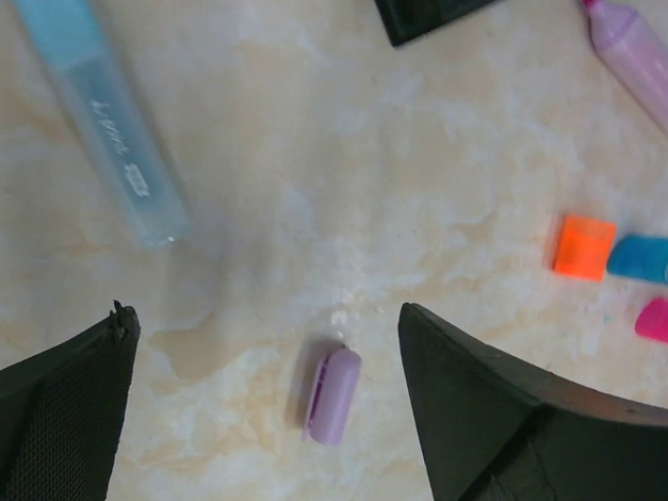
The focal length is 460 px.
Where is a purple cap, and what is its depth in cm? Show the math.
Pixel: (341, 365)
Opposite edges: (320, 442), (344, 347)
Size in pixels = √((344 − 320)² + (442 − 347)²) = 98 px
Physical size ≈ 4.3 cm
Depth = focal length × physical size ÷ size in pixels = 460 × 4.3 ÷ 98 = 20.2 cm
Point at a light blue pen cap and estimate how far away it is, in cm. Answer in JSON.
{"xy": [62, 21], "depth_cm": 16.2}
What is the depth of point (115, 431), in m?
0.13
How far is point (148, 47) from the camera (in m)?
0.18
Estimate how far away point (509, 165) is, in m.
0.23
